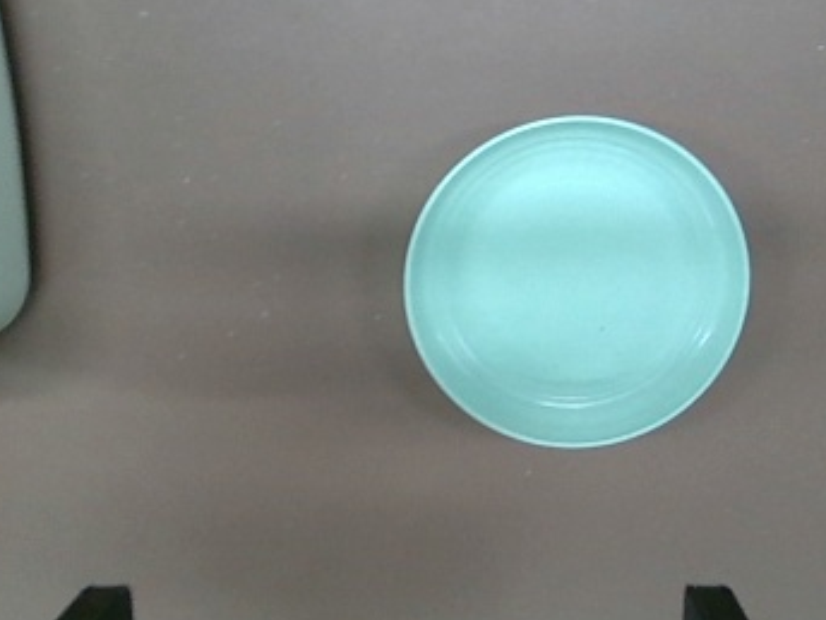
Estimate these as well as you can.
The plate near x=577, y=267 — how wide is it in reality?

approximately 20.0 centimetres

